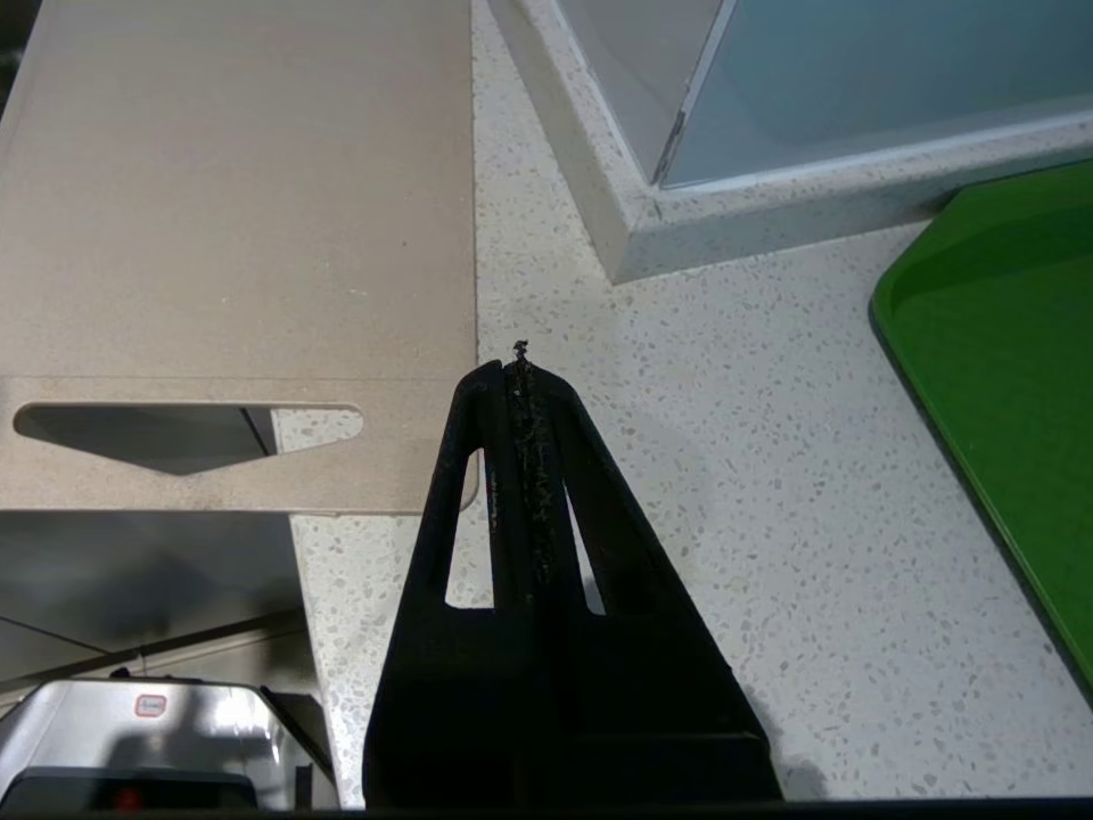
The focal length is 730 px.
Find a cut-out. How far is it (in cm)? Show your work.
Position in the image: (185, 440)
Endpoints: (38, 440), (340, 440)
Size in pixels = 340 - 38 = 302 px
Physical size: about 13.4 cm
Distance from the camera = focal length * physical size / size in pixels = 730 * 13.4 / 302 = 32.4 cm
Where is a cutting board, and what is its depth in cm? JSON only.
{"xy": [215, 257], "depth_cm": 34.4}
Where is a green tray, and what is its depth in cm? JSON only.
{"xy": [1019, 303], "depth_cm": 35.0}
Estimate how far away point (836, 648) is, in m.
0.27
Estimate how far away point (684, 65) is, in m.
0.27
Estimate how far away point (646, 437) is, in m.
0.30
